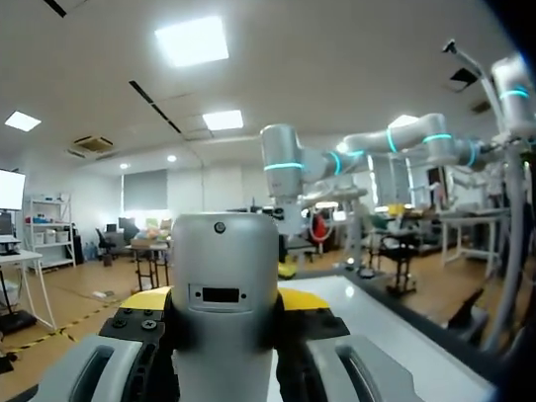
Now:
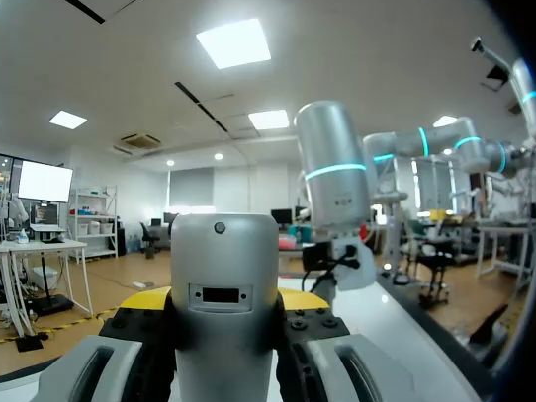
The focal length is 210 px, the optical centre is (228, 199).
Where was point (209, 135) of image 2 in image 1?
[162, 137]
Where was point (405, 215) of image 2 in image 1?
[364, 211]
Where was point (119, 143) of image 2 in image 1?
[72, 146]
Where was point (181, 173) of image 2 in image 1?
[134, 176]
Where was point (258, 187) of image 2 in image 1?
[212, 188]
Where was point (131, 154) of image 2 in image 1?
[84, 157]
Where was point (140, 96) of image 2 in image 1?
[95, 96]
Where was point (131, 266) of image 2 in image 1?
[89, 275]
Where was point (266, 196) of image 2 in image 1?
[220, 197]
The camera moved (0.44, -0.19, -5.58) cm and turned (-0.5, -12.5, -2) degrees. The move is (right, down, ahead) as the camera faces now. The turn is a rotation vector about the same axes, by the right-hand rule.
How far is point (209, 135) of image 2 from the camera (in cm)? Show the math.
In image 1: (162, 137)
Lens distortion: small
With the camera's turn undone = (162, 137) rotated by (0.5, 12.5, 2) degrees = (212, 136)
Parallax in x = 212 − 209 = 3 px, too small to triangulate
Estimated depth ≈ 407.4 cm
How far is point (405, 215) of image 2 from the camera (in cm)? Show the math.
In image 1: (364, 211)
Lens distortion: too large to triangulate
Estimated depth ≈ 338.1 cm
